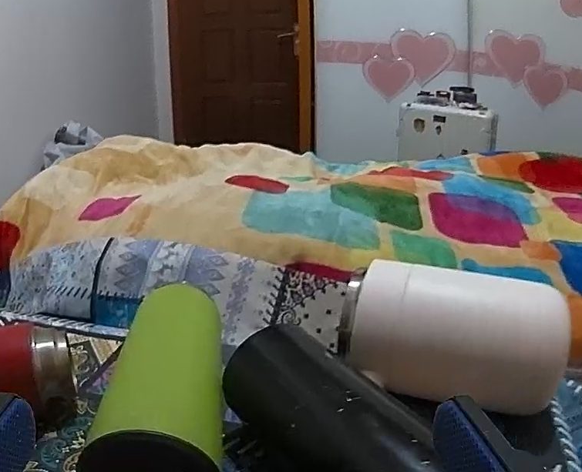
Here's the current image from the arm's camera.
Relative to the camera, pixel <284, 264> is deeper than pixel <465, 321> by 30 centimetres.
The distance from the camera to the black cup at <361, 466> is 17 centimetres.
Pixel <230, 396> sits 24 centimetres from the camera.
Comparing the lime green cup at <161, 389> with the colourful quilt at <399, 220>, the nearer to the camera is the lime green cup.
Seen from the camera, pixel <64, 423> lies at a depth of 25 centimetres.
